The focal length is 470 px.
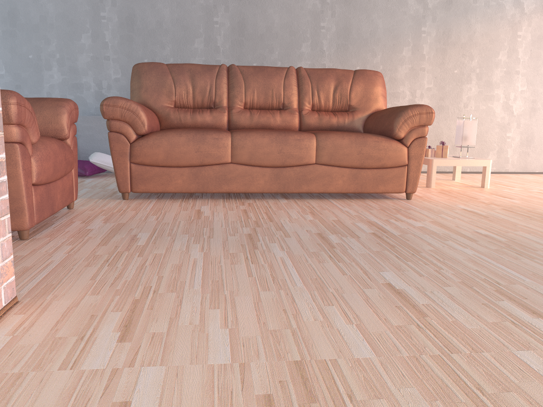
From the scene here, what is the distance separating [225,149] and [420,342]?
2106 mm

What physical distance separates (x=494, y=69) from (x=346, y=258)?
4.08m

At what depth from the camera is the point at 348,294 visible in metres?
1.45

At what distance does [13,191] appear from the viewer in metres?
1.92

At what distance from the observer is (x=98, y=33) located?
14.5ft

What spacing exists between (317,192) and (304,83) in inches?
41.7

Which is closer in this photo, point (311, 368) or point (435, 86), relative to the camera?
point (311, 368)

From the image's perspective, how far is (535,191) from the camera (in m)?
3.82

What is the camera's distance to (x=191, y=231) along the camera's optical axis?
2.23 metres

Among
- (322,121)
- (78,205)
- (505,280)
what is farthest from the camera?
(322,121)

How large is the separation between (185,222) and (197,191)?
68 centimetres

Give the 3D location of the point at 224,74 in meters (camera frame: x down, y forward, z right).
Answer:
(-1.01, 3.71, -0.37)

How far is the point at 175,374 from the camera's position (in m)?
0.98

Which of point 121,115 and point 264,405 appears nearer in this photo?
point 264,405

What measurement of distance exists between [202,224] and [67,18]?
313 cm

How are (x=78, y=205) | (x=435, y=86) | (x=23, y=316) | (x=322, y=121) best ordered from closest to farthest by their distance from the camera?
(x=23, y=316) → (x=78, y=205) → (x=322, y=121) → (x=435, y=86)

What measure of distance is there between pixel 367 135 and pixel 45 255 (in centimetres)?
214

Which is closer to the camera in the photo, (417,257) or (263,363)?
(263,363)

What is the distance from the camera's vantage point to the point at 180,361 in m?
1.03

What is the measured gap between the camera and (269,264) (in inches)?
68.8

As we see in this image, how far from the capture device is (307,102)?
373 centimetres

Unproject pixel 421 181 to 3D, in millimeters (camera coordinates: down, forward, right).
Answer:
(-203, 4332, 1380)

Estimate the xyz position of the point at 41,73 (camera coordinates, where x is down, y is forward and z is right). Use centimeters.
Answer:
(-122, 443, -217)
